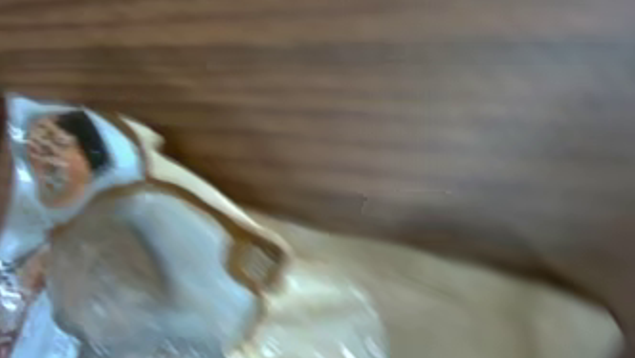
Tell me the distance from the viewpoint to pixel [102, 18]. about 25.2 centimetres
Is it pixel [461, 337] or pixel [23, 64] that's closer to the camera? pixel [461, 337]
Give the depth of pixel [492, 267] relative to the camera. about 19.6 centimetres
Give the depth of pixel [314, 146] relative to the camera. about 21.8 centimetres
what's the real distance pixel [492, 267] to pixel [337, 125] about 7.0 centimetres
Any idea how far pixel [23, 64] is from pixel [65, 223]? about 8.0 centimetres
